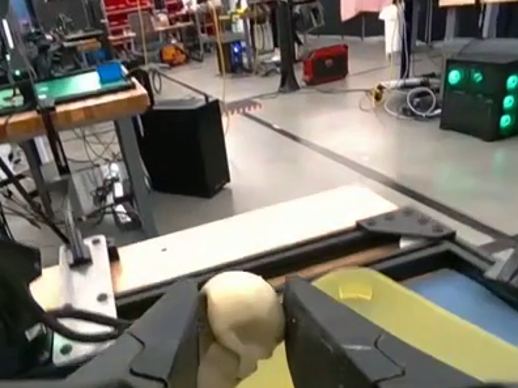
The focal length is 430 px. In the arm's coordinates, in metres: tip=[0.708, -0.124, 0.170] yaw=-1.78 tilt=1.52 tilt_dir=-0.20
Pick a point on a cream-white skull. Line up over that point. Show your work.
Cream-white skull: pixel (234, 328)
Where the gripper would land: (240, 305)
Offset right in the picture: about -0.002 m
Offset up in the picture: about -0.012 m
Picture right, in the arm's axes = (cos(yaw), sin(yaw)) = (cos(-1.78), sin(-1.78)) = (-0.208, -0.978)
Picture up, in the arm's axes = (-sin(yaw), cos(yaw)) = (0.978, -0.208)
Move = offset right * picture right + offset up * picture up = -0.002 * (-0.208, -0.978) + (-0.012) * (0.978, -0.208) = (-0.011, 0.004) m
Goal = tip + move = (0.708, -0.124) + (-0.011, 0.004) = (0.697, -0.120) m
Length of the move = sqrt((-0.011)^2 + 0.004^2) = 0.012 m
Lined up before the move (within 0.02 m)? 0.012 < 0.02, so yes
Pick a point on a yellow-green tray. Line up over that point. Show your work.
Yellow-green tray: pixel (437, 332)
Where the gripper would land: (240, 305)
Offset right in the picture: about 0.104 m
Offset up in the picture: about 0.094 m, after correcting for the viewing angle (in raw pixels, the point is below the landing spot)
Picture right, in the arm's axes = (cos(yaw), sin(yaw)) = (cos(-1.78), sin(-1.78)) = (-0.208, -0.978)
Picture up, in the arm's axes = (-sin(yaw), cos(yaw)) = (0.978, -0.208)
Move = offset right * picture right + offset up * picture up = 0.104 * (-0.208, -0.978) + 0.094 * (0.978, -0.208) = (0.070, -0.121) m
Goal = tip + move = (0.708, -0.124) + (0.070, -0.121) = (0.778, -0.245) m
Length of the move = sqrt(0.070^2 + (-0.121)^2) = 0.140 m
Lined up before the move (within 0.02 m)? 0.140 >= 0.02, so no
